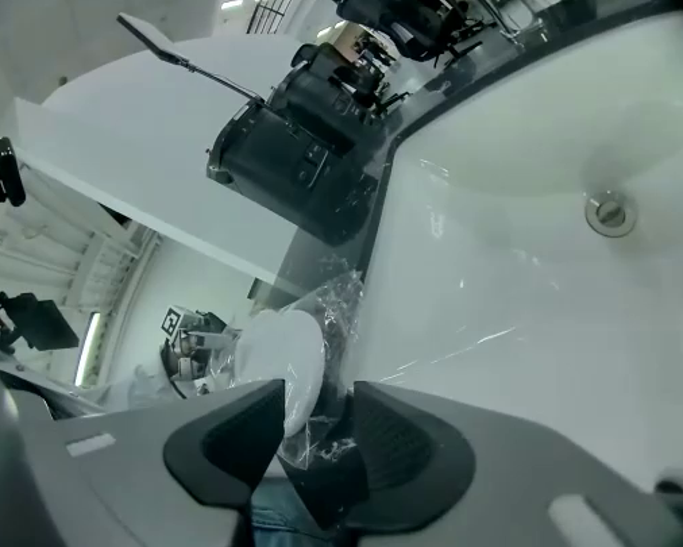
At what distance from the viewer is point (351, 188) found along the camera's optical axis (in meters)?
0.296

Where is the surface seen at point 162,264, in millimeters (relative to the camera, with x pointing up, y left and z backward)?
(192, 2951, -2669)

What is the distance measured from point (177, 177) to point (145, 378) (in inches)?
26.73

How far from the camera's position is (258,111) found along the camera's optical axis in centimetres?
91.3

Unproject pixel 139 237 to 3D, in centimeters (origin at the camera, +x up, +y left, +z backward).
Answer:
(59.7, 300.6, -222.4)

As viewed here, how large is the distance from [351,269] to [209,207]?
0.699 meters

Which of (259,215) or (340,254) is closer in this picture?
(340,254)

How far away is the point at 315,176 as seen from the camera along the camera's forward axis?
1057 millimetres

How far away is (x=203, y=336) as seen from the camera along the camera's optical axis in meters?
0.316

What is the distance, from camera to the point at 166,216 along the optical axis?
0.548 metres

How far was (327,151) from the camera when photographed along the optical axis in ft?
3.677

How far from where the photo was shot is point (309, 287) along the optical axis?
256mm

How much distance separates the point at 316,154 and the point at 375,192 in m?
1.047

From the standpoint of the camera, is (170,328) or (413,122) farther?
(170,328)

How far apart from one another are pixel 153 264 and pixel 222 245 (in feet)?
10.806

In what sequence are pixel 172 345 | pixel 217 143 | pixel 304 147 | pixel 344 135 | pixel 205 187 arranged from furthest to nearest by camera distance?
1. pixel 344 135
2. pixel 304 147
3. pixel 217 143
4. pixel 205 187
5. pixel 172 345

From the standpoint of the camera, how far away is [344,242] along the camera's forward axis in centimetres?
23.2

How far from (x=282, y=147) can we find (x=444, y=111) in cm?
101.1

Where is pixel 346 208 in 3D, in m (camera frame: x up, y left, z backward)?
(0.089, -0.007, -0.275)

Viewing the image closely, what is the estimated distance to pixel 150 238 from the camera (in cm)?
250.9

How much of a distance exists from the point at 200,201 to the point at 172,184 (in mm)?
130

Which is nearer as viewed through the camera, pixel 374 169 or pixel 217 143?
pixel 374 169

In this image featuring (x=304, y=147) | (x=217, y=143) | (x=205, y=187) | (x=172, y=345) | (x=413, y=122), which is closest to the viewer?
(x=413, y=122)
